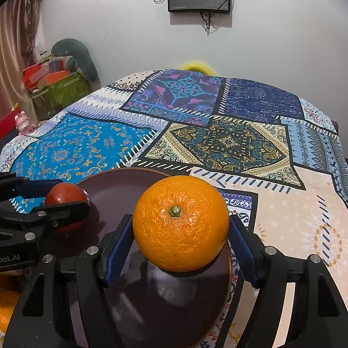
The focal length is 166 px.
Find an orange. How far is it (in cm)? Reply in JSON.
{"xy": [180, 222], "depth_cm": 8.9}
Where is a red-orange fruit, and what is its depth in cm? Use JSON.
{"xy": [63, 194], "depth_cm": 12.4}
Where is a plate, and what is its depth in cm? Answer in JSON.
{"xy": [120, 187], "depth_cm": 16.9}
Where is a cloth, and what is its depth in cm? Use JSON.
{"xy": [292, 214], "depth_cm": 15.6}
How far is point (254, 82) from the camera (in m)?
0.385
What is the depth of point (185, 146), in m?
0.264
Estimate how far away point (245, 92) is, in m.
0.368
